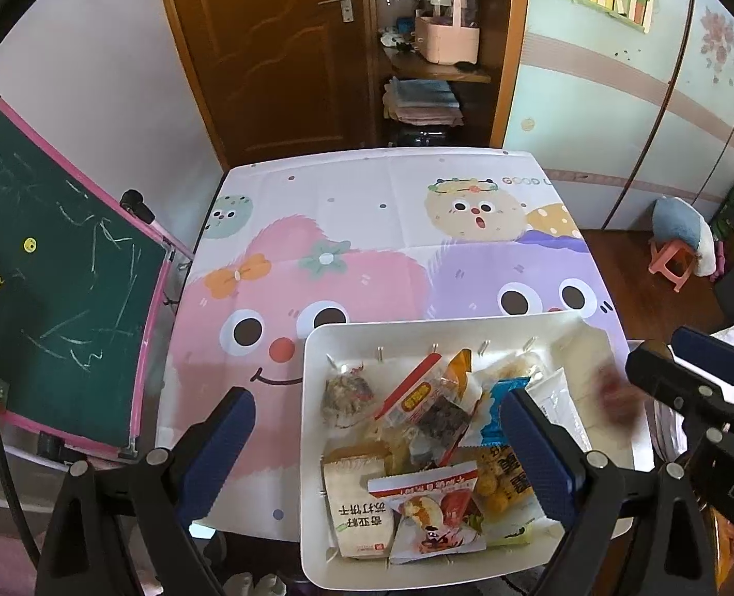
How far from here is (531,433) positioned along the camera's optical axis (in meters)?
0.083

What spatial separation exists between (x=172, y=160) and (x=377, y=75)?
99.1 centimetres

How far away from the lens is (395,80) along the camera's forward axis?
3.827 ft

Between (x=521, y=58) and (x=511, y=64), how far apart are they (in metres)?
0.043

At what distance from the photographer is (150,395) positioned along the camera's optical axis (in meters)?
0.885

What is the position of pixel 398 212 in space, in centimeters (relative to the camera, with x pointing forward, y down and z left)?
(49.6, -13.8, -5.0)

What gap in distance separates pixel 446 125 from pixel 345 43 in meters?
0.592

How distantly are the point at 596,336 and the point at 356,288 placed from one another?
1.002 ft

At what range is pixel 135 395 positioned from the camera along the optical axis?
488mm

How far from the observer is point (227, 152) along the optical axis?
151.4cm

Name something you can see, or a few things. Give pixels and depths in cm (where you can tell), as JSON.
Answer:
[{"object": "green chalkboard", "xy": [56, 285]}, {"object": "white tray", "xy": [426, 323], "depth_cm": 29.9}, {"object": "table", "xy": [376, 221], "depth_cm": 48.7}]

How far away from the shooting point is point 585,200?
115.5cm

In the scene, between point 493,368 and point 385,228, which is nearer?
point 493,368

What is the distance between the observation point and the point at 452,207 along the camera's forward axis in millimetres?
495

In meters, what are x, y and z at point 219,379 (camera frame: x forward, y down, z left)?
(0.367, 0.104, 0.188)

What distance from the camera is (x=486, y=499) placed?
0.227m

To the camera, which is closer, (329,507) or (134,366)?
(329,507)

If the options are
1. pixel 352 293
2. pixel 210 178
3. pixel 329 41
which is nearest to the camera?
pixel 352 293
